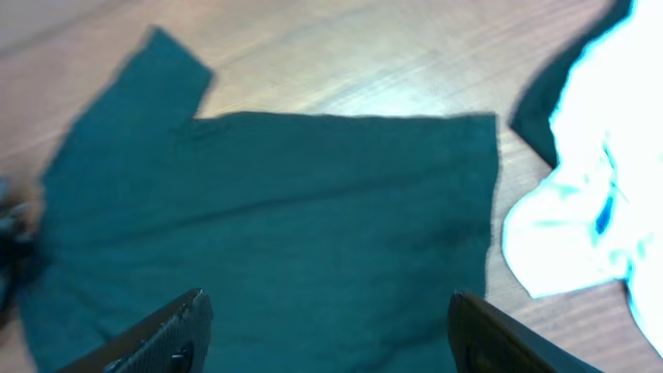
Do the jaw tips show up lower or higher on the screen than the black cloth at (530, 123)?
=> In the photo, the jaw tips appear lower than the black cloth at (530, 123).
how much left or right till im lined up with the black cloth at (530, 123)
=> About 0.204 meters to the right, I think.
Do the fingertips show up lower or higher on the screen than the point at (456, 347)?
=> In the image, the fingertips appear higher than the point at (456, 347).
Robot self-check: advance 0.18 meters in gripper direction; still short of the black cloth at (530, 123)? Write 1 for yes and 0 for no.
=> 1
